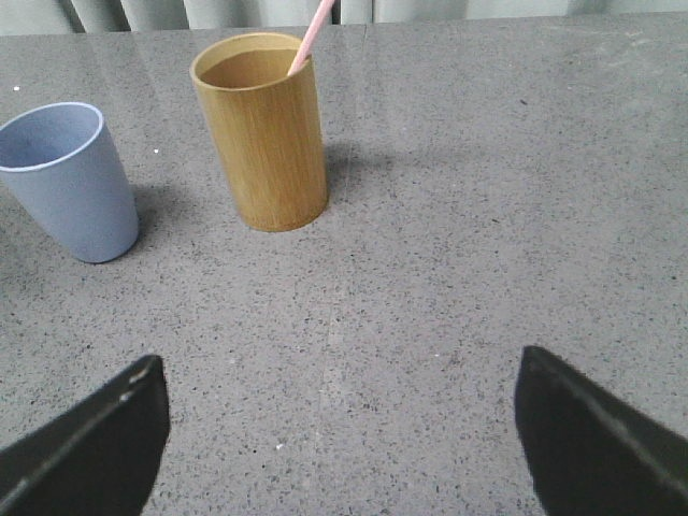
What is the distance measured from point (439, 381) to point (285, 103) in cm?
20.2

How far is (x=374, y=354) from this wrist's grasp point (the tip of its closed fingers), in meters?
0.23

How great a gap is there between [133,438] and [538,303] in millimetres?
317

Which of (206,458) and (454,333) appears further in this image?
(454,333)

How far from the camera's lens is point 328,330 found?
360mm

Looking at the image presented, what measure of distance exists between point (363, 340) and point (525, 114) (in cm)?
30.0

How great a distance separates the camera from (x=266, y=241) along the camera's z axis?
42.2 centimetres

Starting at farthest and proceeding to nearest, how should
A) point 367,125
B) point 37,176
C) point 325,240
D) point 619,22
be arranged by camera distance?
point 619,22
point 367,125
point 325,240
point 37,176

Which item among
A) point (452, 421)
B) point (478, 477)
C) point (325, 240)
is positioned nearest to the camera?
point (478, 477)

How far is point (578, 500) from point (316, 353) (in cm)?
26.6

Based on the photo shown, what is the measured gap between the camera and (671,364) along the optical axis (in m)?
0.32

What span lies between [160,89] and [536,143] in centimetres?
40.7

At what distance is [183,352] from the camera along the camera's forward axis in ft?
1.17

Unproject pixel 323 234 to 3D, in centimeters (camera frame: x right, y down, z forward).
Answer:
(-1.4, -0.8, 42.2)

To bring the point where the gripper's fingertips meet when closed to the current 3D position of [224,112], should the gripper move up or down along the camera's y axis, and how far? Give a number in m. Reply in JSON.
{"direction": "up", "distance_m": 0.119}

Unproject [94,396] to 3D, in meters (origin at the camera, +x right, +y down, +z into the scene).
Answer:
(-0.043, 0.026, 0.093)

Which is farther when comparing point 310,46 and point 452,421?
point 310,46

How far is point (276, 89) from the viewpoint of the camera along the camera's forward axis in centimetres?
33.8

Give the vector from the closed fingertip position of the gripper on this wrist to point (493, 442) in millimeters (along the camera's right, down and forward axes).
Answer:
(83, 79, 184)

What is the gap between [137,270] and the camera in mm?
411

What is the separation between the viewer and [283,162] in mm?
378

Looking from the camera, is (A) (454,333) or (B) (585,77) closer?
(A) (454,333)

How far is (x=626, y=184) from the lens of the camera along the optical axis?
0.44 meters

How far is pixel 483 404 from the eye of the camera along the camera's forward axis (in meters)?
0.32

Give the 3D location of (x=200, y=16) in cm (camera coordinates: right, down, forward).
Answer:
(-18.2, -29.8, 69.6)

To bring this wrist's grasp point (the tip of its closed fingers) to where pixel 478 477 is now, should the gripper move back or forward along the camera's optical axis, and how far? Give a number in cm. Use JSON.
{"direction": "forward", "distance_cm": 17.1}

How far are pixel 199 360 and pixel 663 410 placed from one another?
0.28 m
